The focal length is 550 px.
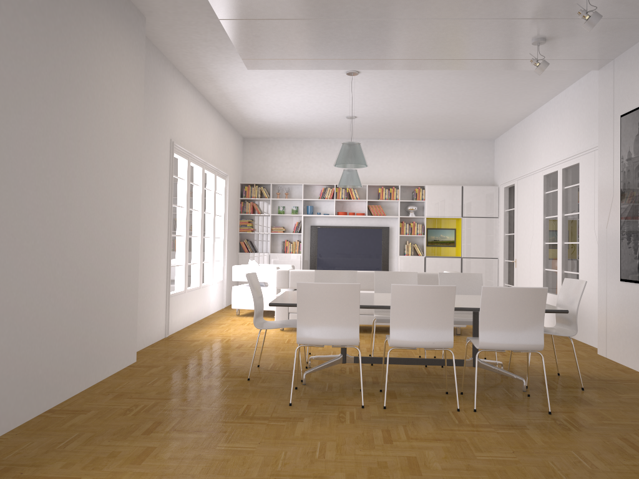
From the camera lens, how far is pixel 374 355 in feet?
20.0

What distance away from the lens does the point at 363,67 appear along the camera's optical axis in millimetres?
6576

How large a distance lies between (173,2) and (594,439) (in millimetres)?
5033

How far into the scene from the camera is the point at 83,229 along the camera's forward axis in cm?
440

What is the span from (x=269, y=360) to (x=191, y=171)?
363 centimetres

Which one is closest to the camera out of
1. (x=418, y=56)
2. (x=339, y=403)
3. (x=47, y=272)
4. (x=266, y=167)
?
(x=47, y=272)

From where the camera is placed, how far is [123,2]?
5.11 meters

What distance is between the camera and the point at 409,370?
537 cm

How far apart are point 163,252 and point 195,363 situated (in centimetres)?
186

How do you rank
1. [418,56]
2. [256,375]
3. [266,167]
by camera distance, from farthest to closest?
[266,167], [418,56], [256,375]

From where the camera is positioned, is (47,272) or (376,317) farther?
(376,317)

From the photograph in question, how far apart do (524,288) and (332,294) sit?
1.38 meters

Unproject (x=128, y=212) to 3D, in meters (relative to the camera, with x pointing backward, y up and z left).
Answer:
(-5.29, 0.15, 1.83)

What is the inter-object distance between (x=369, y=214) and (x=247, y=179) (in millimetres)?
2729

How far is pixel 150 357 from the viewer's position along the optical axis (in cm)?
576

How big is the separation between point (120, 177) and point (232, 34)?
72.6 inches

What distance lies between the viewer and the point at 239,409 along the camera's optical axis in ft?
13.2

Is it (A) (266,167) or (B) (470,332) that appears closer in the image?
(B) (470,332)

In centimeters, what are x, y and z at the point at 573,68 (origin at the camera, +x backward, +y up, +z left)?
(-646, 187, -297)

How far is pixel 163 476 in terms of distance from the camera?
285 centimetres

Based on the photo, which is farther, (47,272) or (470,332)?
(470,332)

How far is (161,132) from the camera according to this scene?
22.1 feet

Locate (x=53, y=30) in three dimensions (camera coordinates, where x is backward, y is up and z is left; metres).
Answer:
(-3.91, 1.40, 1.88)
